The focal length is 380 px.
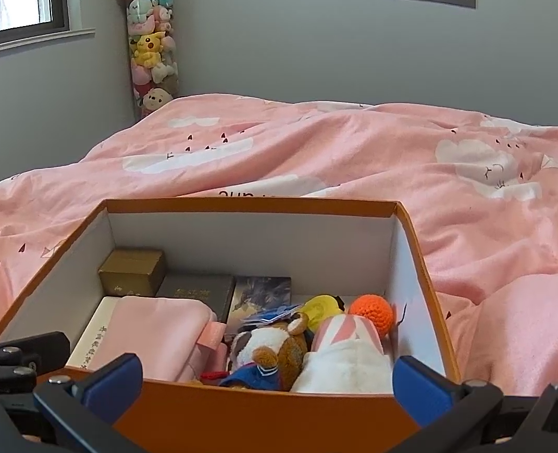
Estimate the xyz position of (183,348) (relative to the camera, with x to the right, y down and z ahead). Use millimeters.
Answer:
(-71, 89, 274)

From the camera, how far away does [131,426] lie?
0.690 feet

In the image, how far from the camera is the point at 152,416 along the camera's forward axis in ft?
0.656

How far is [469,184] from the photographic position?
21.47 inches

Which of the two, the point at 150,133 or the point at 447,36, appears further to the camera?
the point at 447,36

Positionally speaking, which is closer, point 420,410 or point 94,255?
point 420,410

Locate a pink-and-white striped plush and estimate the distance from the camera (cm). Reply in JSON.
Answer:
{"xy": [348, 347], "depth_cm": 26.1}

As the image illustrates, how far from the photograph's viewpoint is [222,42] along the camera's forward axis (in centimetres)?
201.0

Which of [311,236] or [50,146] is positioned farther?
[50,146]

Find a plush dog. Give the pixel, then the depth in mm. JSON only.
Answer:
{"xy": [270, 352], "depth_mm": 252}

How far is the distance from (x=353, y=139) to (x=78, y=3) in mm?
1771

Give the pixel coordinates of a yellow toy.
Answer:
(320, 310)

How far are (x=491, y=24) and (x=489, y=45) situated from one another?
0.370ft

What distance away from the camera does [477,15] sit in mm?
1578

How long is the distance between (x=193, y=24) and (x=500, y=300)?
2186 millimetres

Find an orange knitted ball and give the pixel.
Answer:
(372, 313)

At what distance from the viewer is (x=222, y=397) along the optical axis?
7.14 inches

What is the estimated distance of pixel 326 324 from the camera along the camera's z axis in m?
0.292

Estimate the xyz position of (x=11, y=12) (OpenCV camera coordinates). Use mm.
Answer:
(-1269, -1090, 1362)

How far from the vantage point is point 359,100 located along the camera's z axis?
1.974 m

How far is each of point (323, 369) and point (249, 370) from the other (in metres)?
0.050
